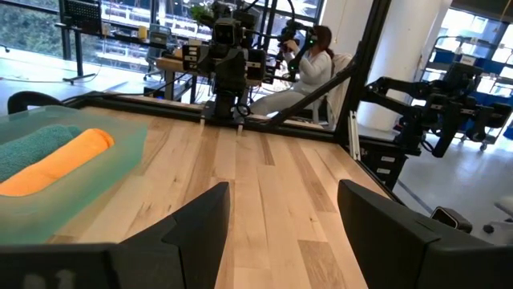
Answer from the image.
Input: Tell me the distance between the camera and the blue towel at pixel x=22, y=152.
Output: Its depth is about 14.6 inches.
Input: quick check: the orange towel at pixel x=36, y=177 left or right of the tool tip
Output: left
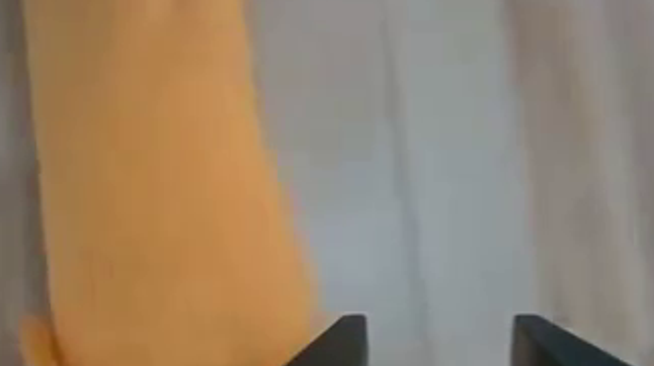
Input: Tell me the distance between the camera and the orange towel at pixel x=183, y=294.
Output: Its depth is about 5.9 inches.
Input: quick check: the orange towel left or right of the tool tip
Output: left
